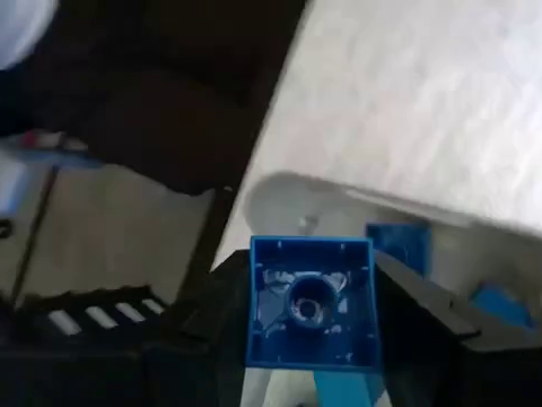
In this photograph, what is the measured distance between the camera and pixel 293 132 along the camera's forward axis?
0.264m

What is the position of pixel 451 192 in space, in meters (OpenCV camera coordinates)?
(0.102, -0.006, 0.208)

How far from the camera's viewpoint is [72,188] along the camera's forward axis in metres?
1.736

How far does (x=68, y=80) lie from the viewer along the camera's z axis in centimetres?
64.6

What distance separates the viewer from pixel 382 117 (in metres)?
0.233

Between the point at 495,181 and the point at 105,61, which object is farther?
the point at 105,61

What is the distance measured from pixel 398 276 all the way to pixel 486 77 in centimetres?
17.5

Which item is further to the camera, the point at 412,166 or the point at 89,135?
the point at 89,135

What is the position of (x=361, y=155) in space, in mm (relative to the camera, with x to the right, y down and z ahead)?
(58, -31, 236)

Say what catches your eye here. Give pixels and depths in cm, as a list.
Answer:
- small blue block (309, 304): 9.5 cm

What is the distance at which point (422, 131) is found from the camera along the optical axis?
0.219m

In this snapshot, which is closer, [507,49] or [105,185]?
[507,49]

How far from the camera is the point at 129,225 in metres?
1.510

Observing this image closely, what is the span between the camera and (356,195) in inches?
9.20

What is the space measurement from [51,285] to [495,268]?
198.7cm

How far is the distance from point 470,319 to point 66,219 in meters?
1.958

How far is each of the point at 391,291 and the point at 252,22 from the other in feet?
2.008

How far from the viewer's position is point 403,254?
7.00 inches
